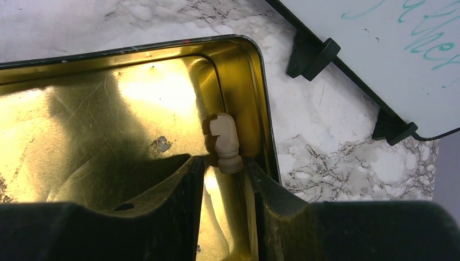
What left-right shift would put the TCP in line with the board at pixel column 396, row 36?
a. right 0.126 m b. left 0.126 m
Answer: a
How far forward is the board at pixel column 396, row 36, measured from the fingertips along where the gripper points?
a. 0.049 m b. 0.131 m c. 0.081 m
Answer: c
